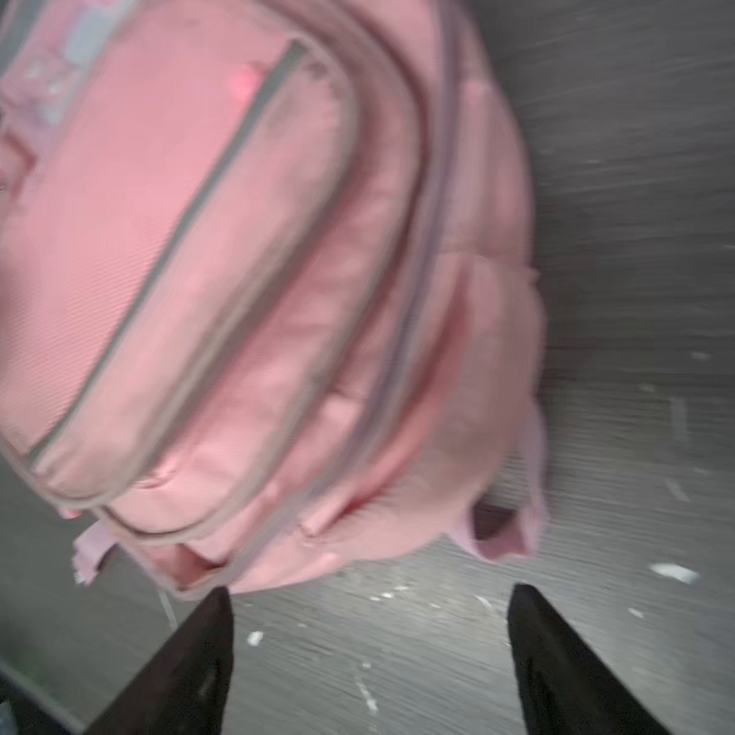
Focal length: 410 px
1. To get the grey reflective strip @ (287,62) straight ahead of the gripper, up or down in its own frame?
Up
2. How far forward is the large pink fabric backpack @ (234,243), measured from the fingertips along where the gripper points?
108 mm
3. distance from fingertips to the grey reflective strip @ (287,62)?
184 mm
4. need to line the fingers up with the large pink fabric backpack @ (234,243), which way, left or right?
Left
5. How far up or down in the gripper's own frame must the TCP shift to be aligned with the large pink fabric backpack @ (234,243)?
55 mm up
